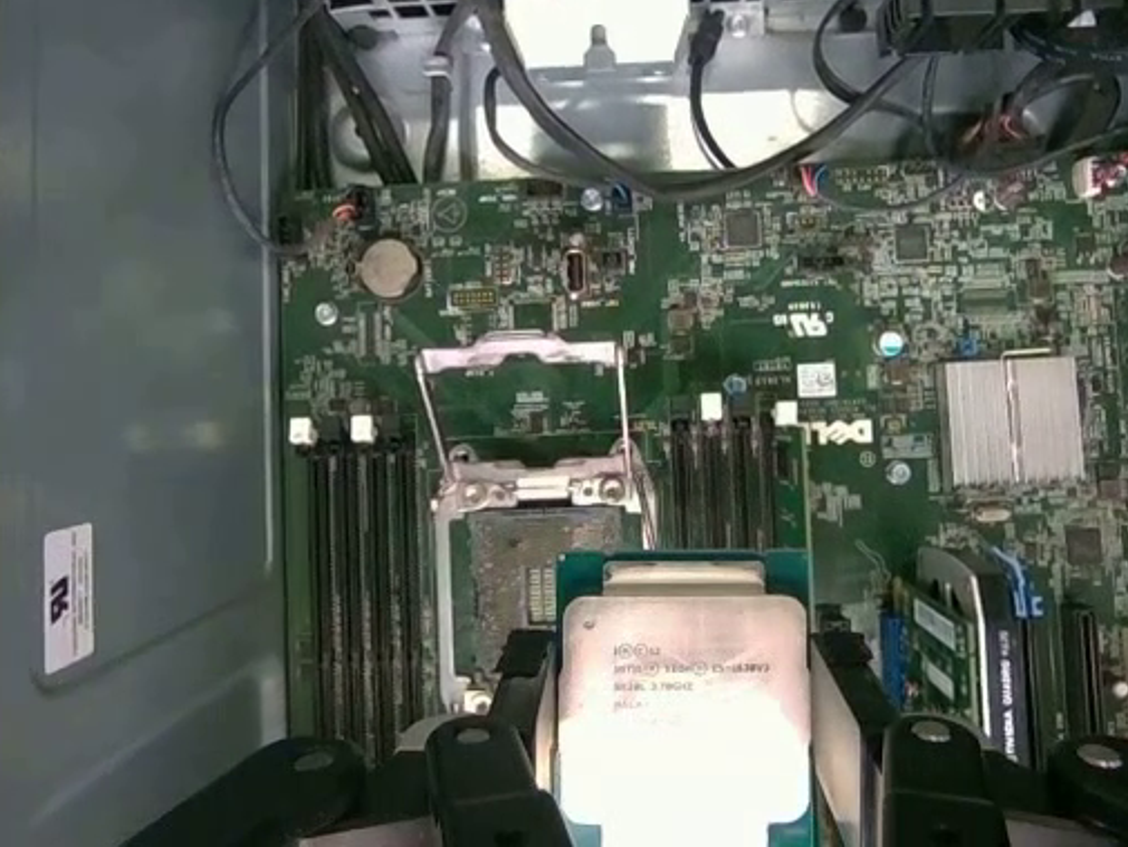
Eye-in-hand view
The silver heatsink near x=1010, y=416 less wide than 2.2 centimeters? Return a boolean.
False
